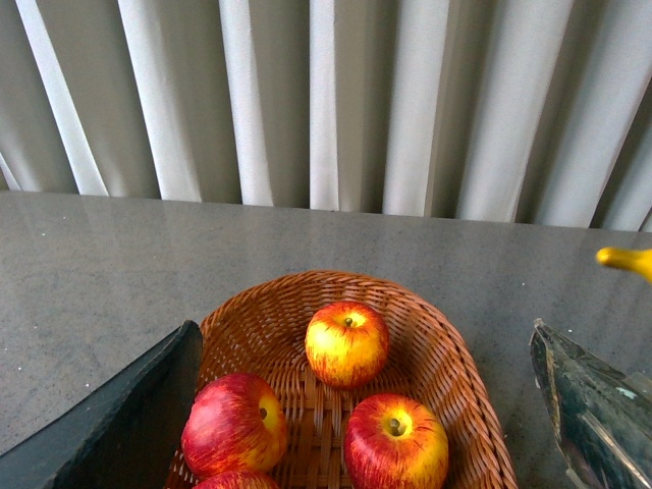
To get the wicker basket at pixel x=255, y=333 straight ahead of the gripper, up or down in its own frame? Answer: Go down.
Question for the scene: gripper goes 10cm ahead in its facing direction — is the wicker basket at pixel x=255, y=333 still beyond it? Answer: Yes
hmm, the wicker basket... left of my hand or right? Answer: Going by the photo, left.
